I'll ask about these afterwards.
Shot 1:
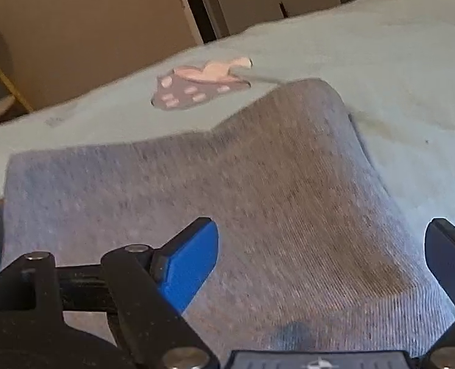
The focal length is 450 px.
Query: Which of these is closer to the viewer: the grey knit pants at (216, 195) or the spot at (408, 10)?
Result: the grey knit pants at (216, 195)
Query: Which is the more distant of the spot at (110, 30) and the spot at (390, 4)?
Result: the spot at (110, 30)
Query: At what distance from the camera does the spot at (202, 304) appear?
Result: 240 mm
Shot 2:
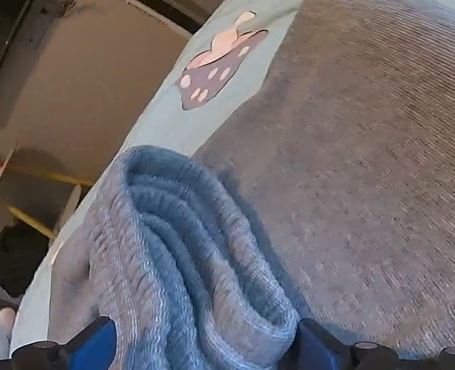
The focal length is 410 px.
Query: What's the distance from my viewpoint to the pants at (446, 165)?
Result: 132 mm
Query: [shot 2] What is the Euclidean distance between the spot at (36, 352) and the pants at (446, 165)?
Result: 140 mm
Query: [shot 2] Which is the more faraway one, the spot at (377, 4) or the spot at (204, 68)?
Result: the spot at (204, 68)
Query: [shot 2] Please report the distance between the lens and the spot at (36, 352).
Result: 84 mm
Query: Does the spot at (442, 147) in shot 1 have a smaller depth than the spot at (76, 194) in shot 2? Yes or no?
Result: yes
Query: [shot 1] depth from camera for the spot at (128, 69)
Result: 1945 mm
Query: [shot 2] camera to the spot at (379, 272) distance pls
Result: 143 mm
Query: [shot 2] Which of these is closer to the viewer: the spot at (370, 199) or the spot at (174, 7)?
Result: the spot at (370, 199)
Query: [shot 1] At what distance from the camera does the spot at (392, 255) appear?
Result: 206 mm
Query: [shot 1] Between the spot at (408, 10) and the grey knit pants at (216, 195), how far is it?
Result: 359 mm
